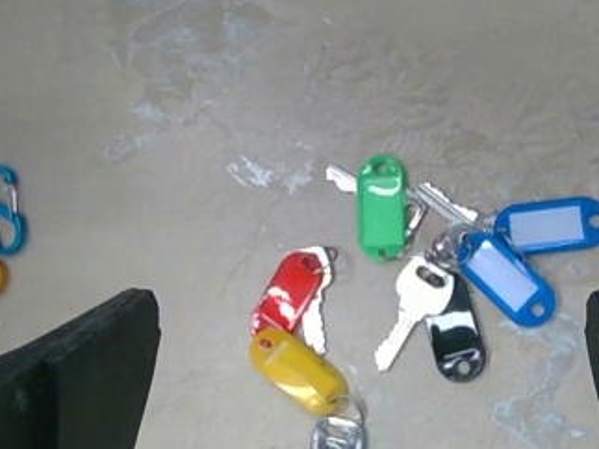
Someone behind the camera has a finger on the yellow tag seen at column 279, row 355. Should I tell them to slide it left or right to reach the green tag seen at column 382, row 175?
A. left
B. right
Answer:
B.
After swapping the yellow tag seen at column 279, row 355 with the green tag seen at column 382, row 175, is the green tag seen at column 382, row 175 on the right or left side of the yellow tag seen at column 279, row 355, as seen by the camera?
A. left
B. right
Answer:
A.
